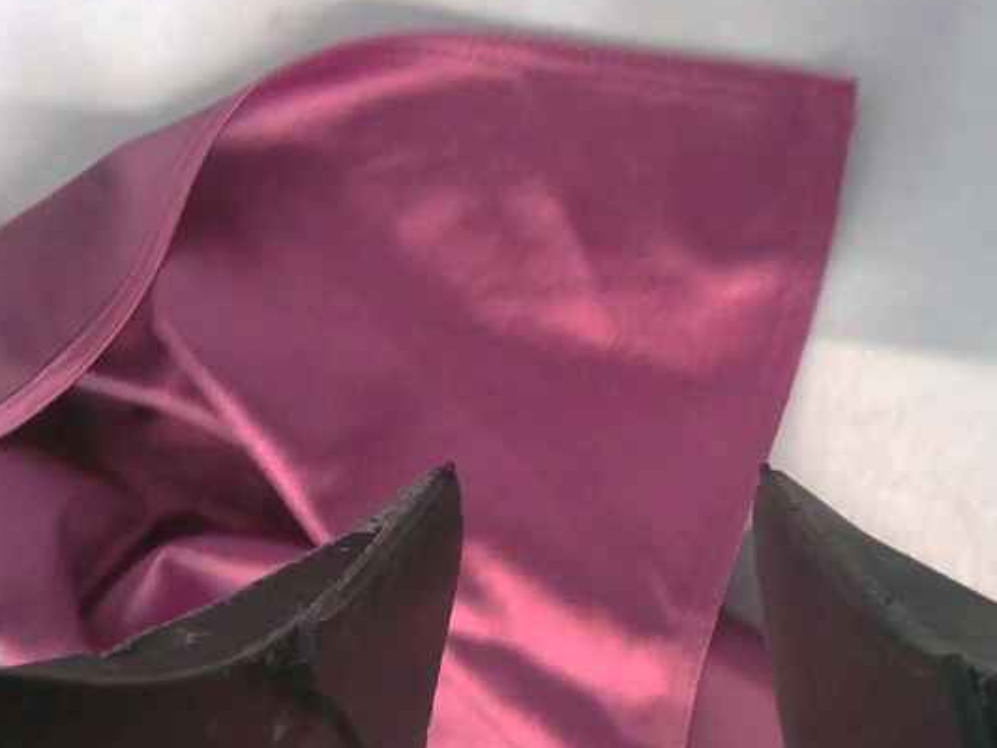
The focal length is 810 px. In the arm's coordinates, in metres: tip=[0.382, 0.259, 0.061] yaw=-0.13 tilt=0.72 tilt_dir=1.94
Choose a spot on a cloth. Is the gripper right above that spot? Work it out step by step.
Cloth: at (460, 254)
Where the gripper would land: (684, 416)
Offset right in the image ≈ -0.056 m
Offset up in the image ≈ 0.037 m
Image right, in the arm's axes = (cos(yaw), sin(yaw)) = (cos(-0.13), sin(-0.13)) = (0.992, -0.130)
Image up, in the arm's axes = (-sin(yaw), cos(yaw)) = (0.130, 0.992)
Move = offset right × image right + offset up × image up = -0.056 × (0.992, -0.130) + 0.037 × (0.130, 0.992) = (-0.051, 0.044) m
New position = tip + move = (0.382, 0.259) + (-0.051, 0.044) = (0.331, 0.303) m
Length of the move = √((-0.051)² + 0.044²) = 0.067 m
Lined up (within 0.02 m)? 0.067 ≥ 0.02, so no
